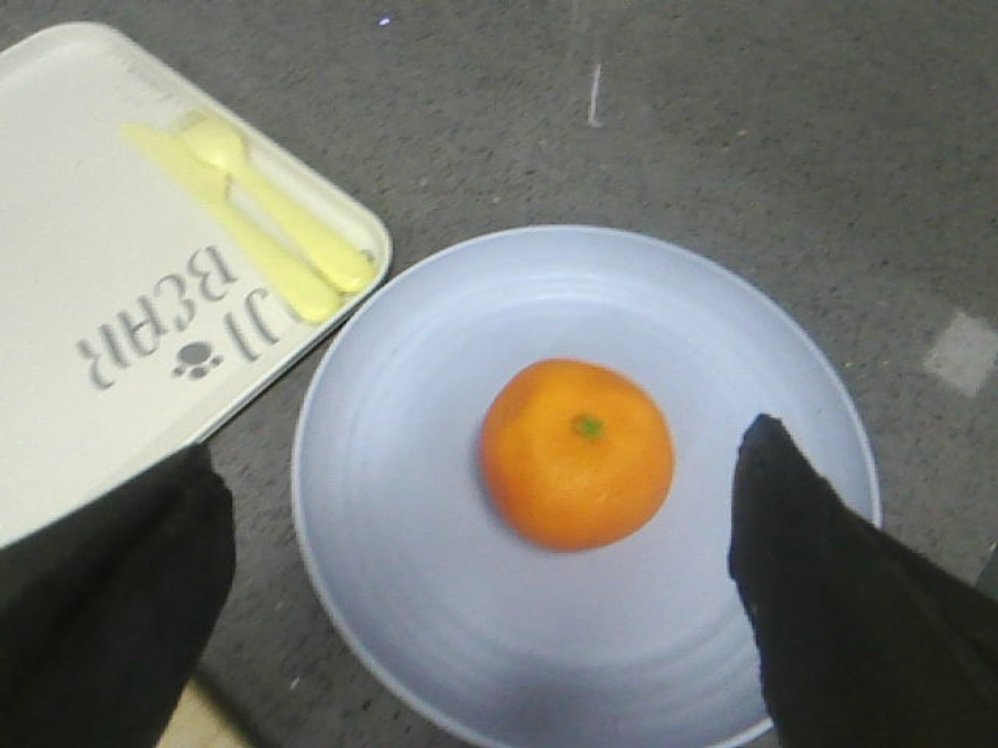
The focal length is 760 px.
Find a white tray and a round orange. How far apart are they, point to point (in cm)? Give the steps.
White tray: at (147, 331), depth: about 35.0 cm
Round orange: at (577, 455), depth: about 26.5 cm
Gap across the image: about 19.3 cm
Depth gap = 35.0 - 26.5 = 8.5 cm
Straight-line distance = sqrt(gap across the image^2 + depth gap^2) = sqrt(19.3^2 + 8.5^2) = 21.1 cm
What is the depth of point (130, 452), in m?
0.32
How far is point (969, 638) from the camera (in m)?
0.07
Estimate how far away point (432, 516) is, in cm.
31.3
